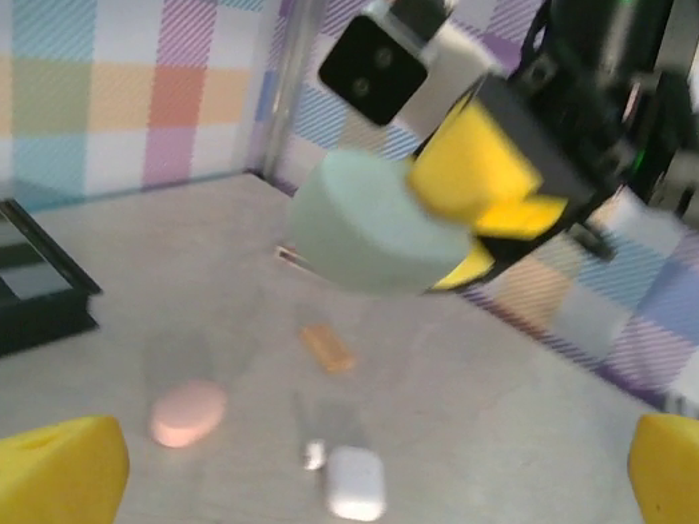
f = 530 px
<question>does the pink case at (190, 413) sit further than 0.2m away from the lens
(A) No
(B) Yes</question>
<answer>(B) Yes</answer>
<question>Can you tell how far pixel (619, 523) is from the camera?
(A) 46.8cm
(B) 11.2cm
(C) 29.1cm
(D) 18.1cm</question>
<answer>(A) 46.8cm</answer>
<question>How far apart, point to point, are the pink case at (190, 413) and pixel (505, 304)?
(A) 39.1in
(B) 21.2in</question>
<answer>(B) 21.2in</answer>
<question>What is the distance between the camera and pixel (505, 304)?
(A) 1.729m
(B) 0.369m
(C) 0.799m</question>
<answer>(C) 0.799m</answer>
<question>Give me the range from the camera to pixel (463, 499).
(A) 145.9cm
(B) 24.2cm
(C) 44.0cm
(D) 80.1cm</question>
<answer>(C) 44.0cm</answer>
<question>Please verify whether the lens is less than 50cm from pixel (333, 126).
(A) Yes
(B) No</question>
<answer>(B) No</answer>
